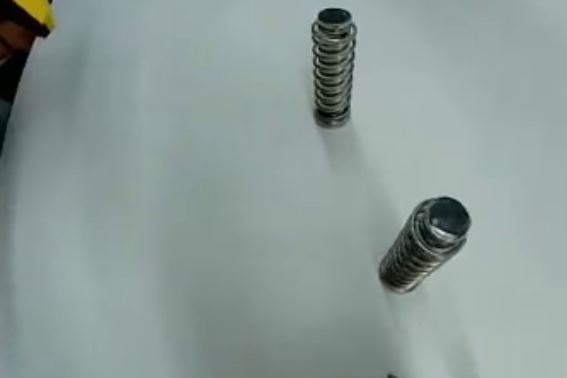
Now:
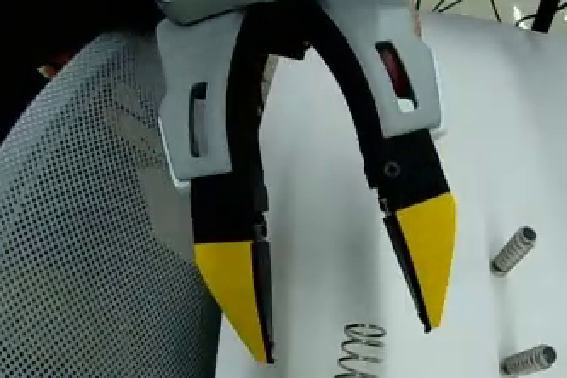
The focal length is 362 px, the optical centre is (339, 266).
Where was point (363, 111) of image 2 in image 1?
moved
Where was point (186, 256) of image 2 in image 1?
out of view
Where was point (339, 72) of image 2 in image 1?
moved
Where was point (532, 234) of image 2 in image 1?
[340, 15]
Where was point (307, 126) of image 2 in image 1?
[60, 60]
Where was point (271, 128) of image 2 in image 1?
[26, 83]
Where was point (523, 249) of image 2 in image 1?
[336, 47]
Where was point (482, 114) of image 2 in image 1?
out of view
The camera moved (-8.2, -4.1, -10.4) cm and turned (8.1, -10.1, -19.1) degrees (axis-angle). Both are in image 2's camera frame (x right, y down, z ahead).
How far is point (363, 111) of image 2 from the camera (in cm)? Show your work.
Match in image 1: it moved, so can't triangulate
Estimated depth ≈ 11.4 cm
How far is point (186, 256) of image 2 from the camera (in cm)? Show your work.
Match in image 1: out of view, so can't triangulate
Estimated depth ≈ 26.8 cm
